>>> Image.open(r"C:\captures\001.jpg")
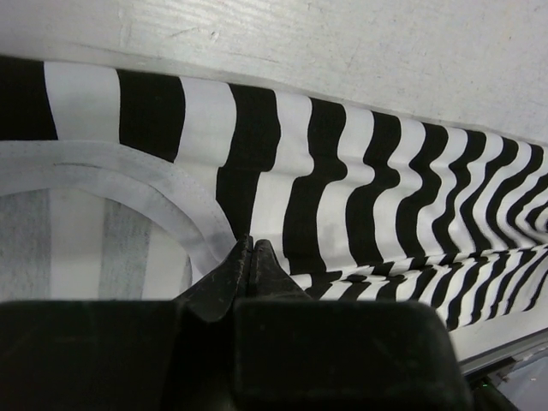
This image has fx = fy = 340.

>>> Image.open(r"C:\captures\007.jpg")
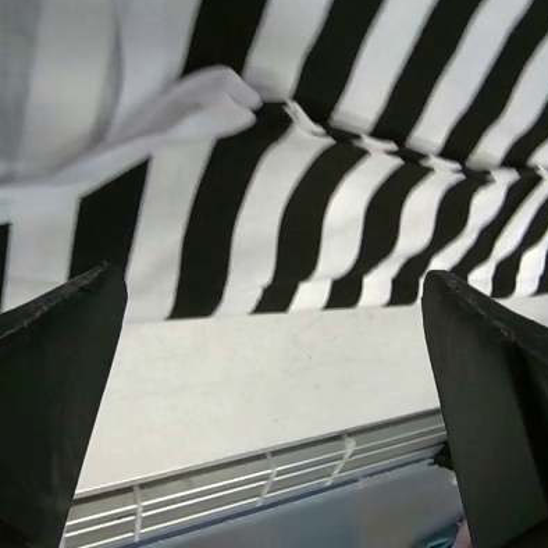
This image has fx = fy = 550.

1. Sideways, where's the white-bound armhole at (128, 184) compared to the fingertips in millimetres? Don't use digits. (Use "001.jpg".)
Left by fifty-one millimetres
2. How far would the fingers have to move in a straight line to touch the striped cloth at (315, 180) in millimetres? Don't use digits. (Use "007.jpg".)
Seventy-one millimetres
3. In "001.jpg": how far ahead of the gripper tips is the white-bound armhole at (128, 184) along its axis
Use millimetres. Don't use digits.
Twelve millimetres
